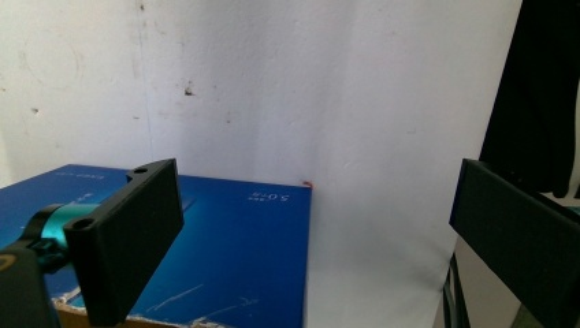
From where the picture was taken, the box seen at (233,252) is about 17.6 cm away.
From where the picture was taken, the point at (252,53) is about 24.0 cm away.
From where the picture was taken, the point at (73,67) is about 25.8 cm away.
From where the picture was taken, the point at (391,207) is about 26.5 cm away.
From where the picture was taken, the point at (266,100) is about 24.9 cm away.
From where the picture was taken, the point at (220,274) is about 15.9 cm away.
